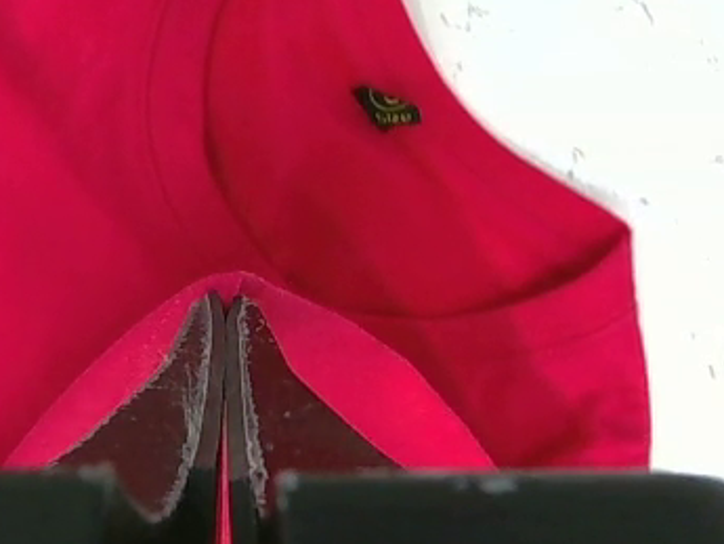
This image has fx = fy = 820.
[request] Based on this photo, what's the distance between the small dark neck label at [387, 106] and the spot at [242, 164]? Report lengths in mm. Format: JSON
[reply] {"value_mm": 50}
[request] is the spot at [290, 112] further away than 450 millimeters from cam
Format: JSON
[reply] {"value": false}
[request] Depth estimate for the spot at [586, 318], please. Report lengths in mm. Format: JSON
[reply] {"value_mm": 257}
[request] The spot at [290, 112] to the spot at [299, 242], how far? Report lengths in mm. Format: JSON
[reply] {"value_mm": 42}
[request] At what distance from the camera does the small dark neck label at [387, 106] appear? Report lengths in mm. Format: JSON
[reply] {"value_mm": 250}
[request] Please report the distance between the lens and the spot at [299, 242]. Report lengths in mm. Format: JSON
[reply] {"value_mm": 264}
